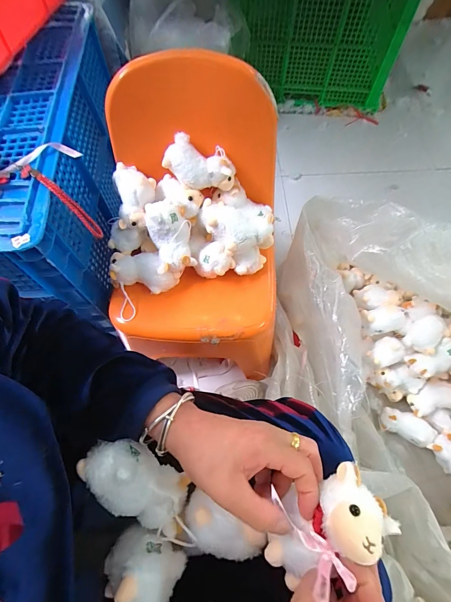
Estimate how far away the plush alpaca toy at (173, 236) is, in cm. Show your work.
Edge pixels: (162, 200), (180, 273)
Real span: about 13.9 cm
Apparent span = sqrt((180 - 162)^2 + (273 - 200)^2) = 75 px
Focal length: about 300 px
Depth = focal length * real span / apparent span = 300 * 13.9 / 75 = 55.6 cm
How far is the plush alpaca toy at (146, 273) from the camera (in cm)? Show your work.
Edge pixels: (110, 260), (180, 276)
Real span: about 14.1 cm
Apparent span = sqrt((180 - 110)^2 + (276 - 260)^2) = 72 px
Depth = focal length * real span / apparent span = 300 * 14.1 / 72 = 58.8 cm
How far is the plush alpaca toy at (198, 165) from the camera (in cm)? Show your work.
Edge pixels: (165, 151), (234, 179)
Real span: about 13.6 cm
Apparent span = sqrt((234 - 165)^2 + (179 - 151)^2) = 74 px
Depth = focal length * real span / apparent span = 300 * 13.6 / 74 = 55.1 cm
